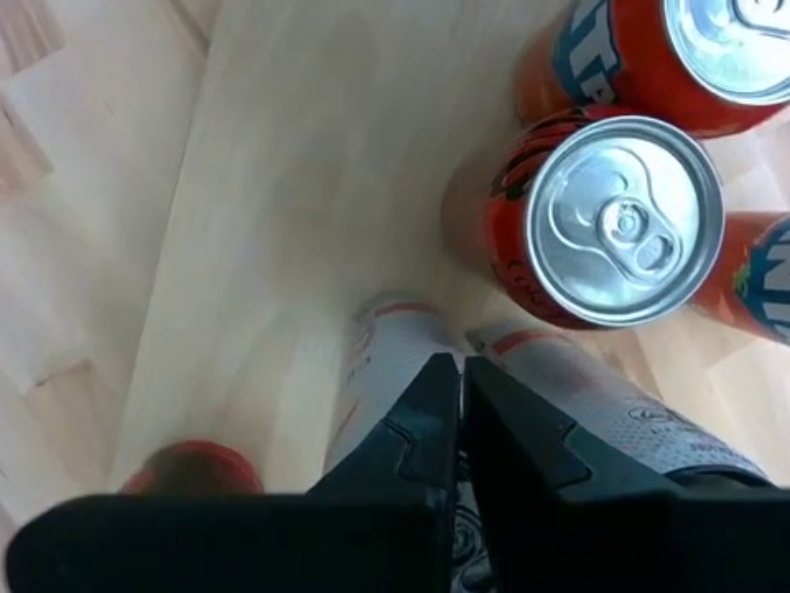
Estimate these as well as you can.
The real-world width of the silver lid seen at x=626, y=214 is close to 53 mm.
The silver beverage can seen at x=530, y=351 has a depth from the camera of 207 mm.
